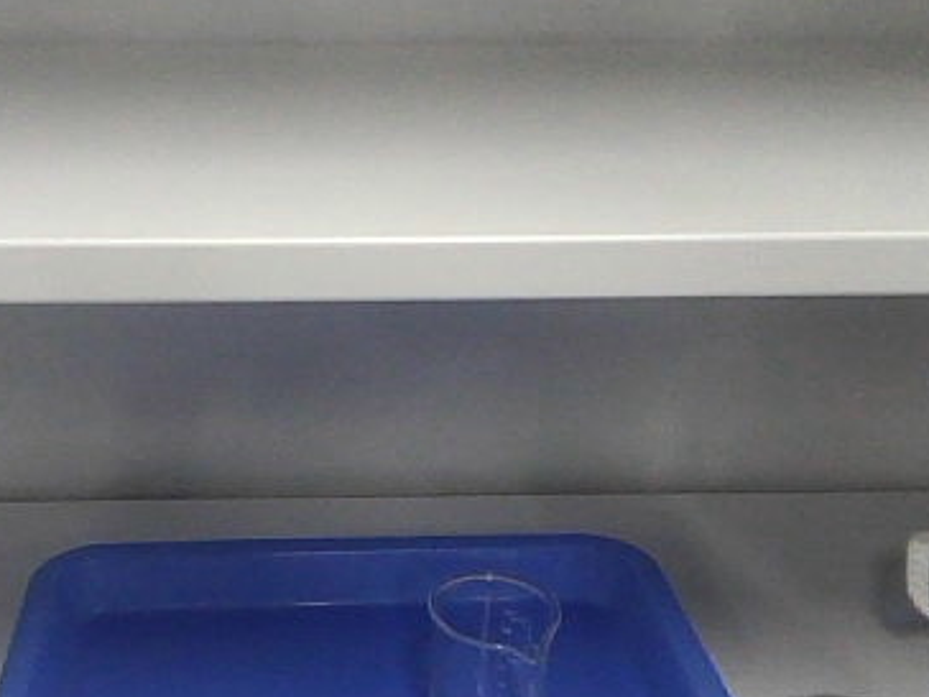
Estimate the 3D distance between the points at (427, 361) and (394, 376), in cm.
2.3
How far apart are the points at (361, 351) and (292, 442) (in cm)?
7.5
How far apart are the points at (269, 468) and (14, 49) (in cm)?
29.1
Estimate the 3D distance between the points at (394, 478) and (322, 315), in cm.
12.0
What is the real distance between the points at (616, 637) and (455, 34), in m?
0.338
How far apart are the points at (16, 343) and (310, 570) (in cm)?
23.5
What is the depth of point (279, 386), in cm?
78.1
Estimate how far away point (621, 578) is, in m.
0.673
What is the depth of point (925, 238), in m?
0.369
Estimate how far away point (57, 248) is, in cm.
35.8
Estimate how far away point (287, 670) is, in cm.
63.5
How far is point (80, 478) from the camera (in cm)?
79.9
